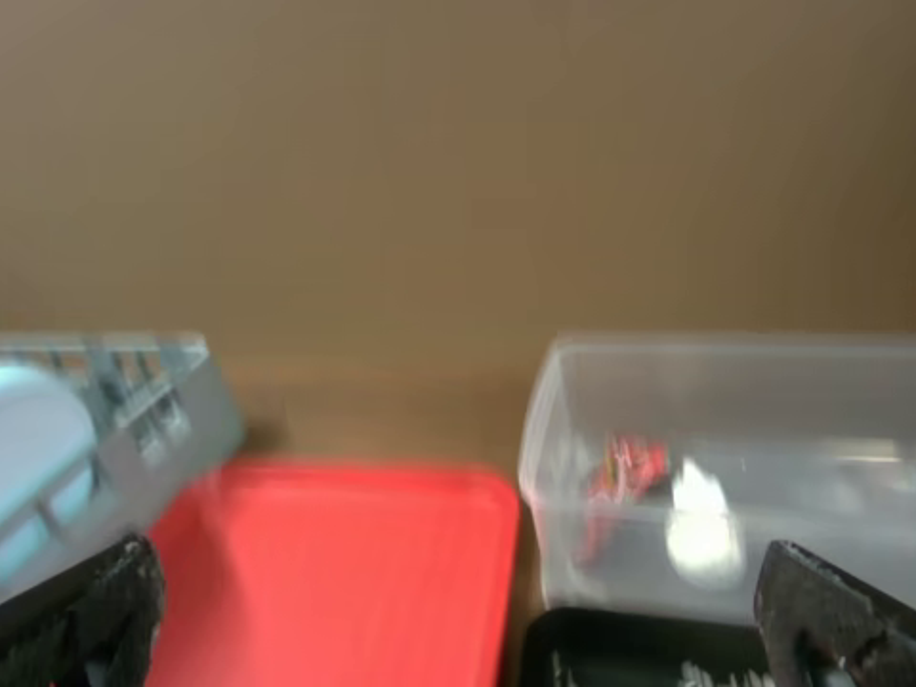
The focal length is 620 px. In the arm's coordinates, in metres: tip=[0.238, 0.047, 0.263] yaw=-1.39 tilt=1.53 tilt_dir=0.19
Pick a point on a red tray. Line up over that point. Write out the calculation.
Red tray: at (336, 563)
Spot straight below the gripper: below the picture
Gap right in the picture ≈ -0.129 m
Gap up in the picture ≈ 0.267 m
Picture right, in the arm's axes = (cos(yaw), sin(yaw)) = (cos(-1.39), sin(-1.39)) = (0.180, -0.984)
Picture up, in the arm's axes = (-sin(yaw), cos(yaw)) = (0.984, 0.180)
Move = gap right × picture right + gap up × picture up = -0.129 × (0.180, -0.984) + 0.267 × (0.984, 0.180) = (0.240, 0.175) m
New position = tip + move = (0.238, 0.047) + (0.240, 0.175) = (0.478, 0.222) m
Length of the move = √(0.240² + 0.175²) = 0.297 m
Lined up before moving (within 0.02 m)? 0.297 ≥ 0.02, so no
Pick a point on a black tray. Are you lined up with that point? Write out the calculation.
Black tray: at (590, 647)
Spot straight below the gripper: below the picture
Gap right in the picture ≈ 0.043 m
Gap up in the picture ≈ 0.176 m
Picture right, in the arm's axes = (cos(yaw), sin(yaw)) = (cos(-1.39), sin(-1.39)) = (0.180, -0.984)
Picture up, in the arm's axes = (-sin(yaw), cos(yaw)) = (0.984, 0.180)
Move = gap right × picture right + gap up × picture up = 0.043 × (0.180, -0.984) + 0.176 × (0.984, 0.180) = (0.181, -0.011) m
New position = tip + move = (0.238, 0.047) + (0.181, -0.011) = (0.419, 0.036) m
Length of the move = √(0.181² + (-0.011)²) = 0.181 m
Lined up (within 0.02 m)? 0.181 ≥ 0.02, so no
